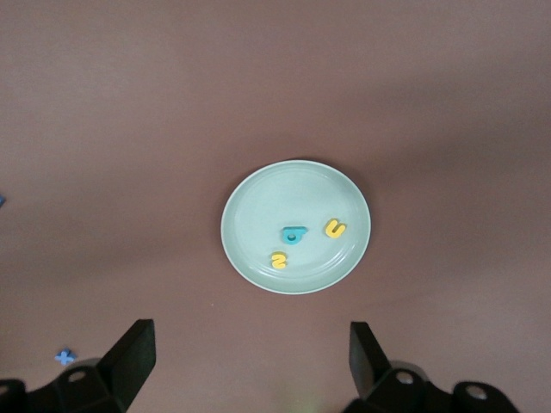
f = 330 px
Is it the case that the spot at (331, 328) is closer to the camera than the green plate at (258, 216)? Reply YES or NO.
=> NO
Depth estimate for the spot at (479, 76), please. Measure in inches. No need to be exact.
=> I'd say 15 in.
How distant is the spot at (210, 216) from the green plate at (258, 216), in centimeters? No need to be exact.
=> Approximately 7 cm.
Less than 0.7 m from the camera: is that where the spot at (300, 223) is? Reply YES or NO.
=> YES
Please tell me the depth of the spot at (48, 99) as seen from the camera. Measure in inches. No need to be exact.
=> 16 in.
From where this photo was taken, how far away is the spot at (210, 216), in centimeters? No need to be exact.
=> That's 46 cm.
